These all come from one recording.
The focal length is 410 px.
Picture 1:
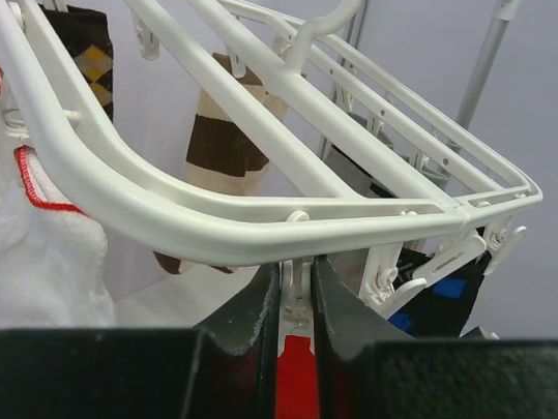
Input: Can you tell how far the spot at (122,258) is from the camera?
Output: approx. 0.707 metres
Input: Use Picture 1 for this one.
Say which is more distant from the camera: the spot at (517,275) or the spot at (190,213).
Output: the spot at (517,275)
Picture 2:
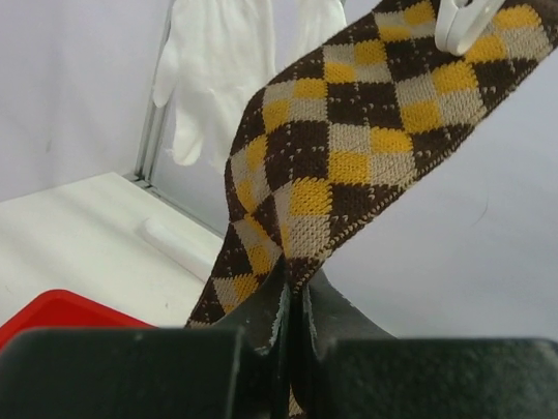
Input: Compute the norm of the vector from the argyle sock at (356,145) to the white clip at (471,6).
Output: approx. 0.053 metres
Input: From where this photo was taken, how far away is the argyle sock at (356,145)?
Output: approx. 0.124 metres
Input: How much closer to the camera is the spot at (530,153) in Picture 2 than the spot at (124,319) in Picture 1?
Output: 0.155 metres
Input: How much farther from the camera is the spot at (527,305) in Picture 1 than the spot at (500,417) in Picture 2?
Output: 0.742 metres
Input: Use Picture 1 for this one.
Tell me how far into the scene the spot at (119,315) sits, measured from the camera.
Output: approx. 0.709 metres
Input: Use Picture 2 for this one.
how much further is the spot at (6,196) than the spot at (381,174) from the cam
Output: approx. 0.512 metres
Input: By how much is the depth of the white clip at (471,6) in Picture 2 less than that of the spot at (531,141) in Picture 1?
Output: 0.568 metres
